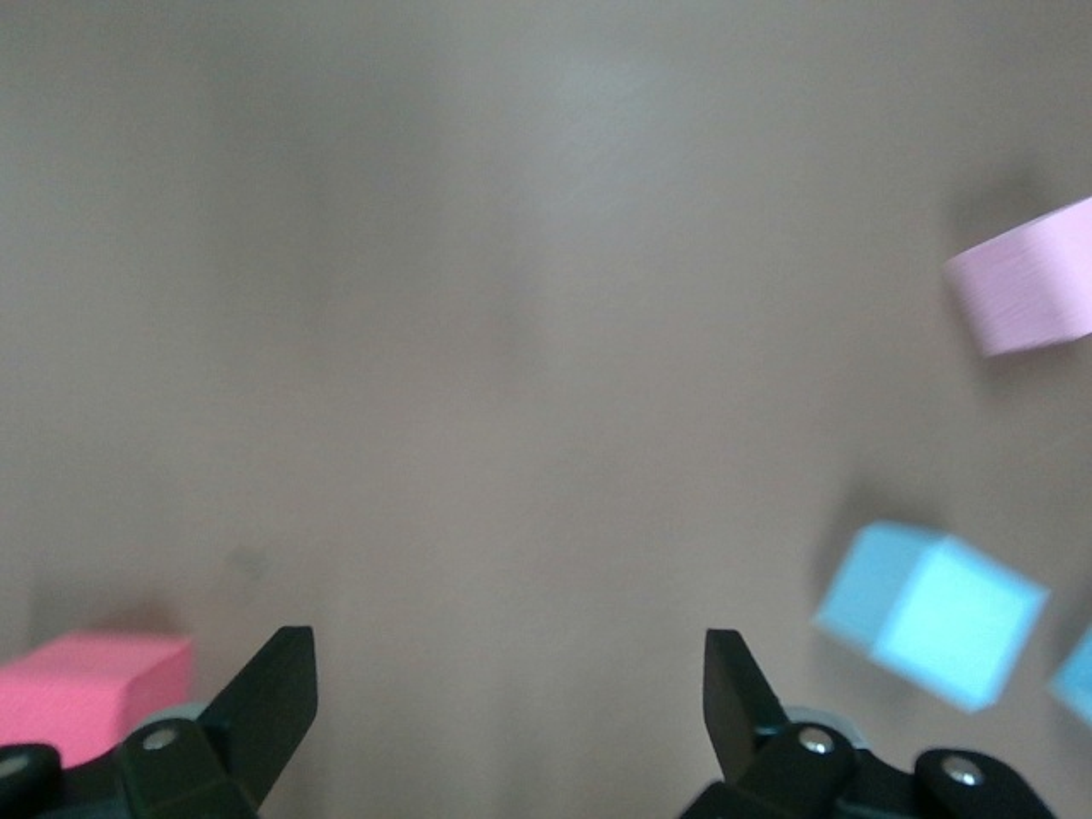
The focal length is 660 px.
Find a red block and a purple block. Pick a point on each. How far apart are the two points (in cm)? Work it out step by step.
Red block: at (86, 690), depth ≈ 27.2 cm
Purple block: at (1026, 280), depth ≈ 33.3 cm
Difference in the image plane ≈ 47.1 cm
Depth difference = 33.3 - 27.2 = 6.1 cm
Total distance = √(difference in the image plane² + depth difference²) = √(47.1² + 6.1²) = 47.5 cm
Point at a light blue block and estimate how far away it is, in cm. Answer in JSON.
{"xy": [918, 601], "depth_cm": 30.2}
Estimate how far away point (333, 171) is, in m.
0.35
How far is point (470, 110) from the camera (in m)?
0.35
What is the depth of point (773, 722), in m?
0.11
